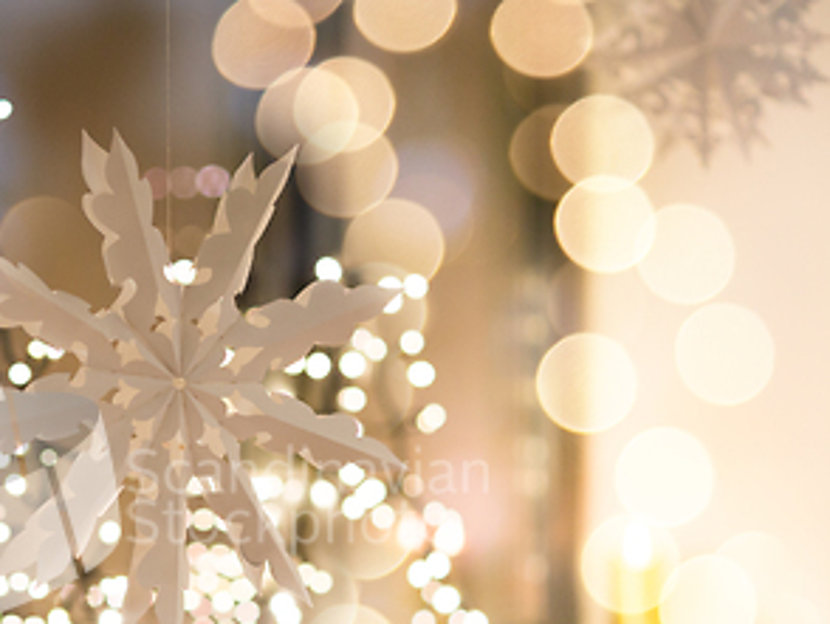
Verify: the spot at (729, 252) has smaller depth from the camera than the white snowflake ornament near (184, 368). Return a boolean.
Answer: False
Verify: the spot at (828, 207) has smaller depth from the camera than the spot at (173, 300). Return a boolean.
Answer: False
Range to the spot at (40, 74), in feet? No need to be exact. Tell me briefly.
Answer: Approximately 5 feet.
